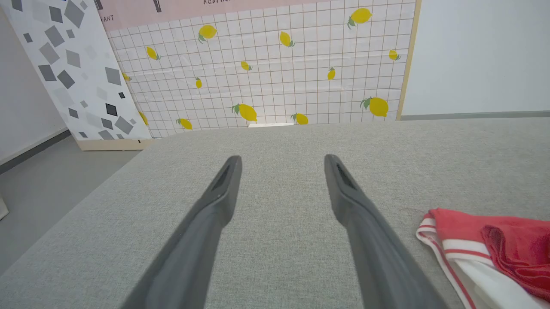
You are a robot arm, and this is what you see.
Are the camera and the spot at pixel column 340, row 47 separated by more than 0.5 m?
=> yes
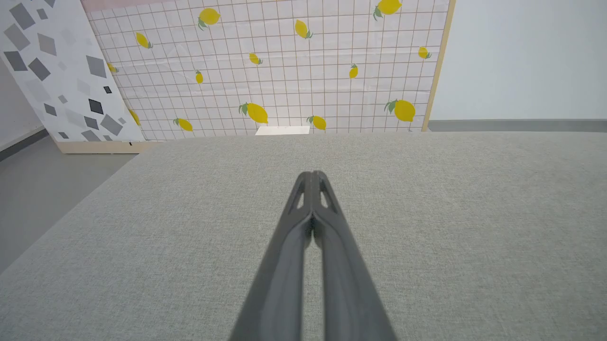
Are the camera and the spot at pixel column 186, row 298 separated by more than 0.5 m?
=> no
